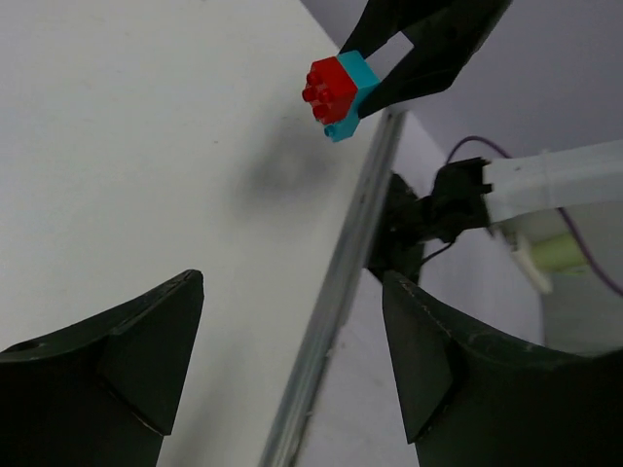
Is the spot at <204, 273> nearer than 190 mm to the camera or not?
No.
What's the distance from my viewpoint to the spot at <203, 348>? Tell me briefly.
Somewhere near 322 mm.
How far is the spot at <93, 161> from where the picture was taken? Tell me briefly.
Somewhere near 304 mm.
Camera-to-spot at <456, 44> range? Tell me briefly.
It's 253 mm away.
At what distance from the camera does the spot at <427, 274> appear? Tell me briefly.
613 mm.
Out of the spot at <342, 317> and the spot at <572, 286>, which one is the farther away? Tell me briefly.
the spot at <572, 286>
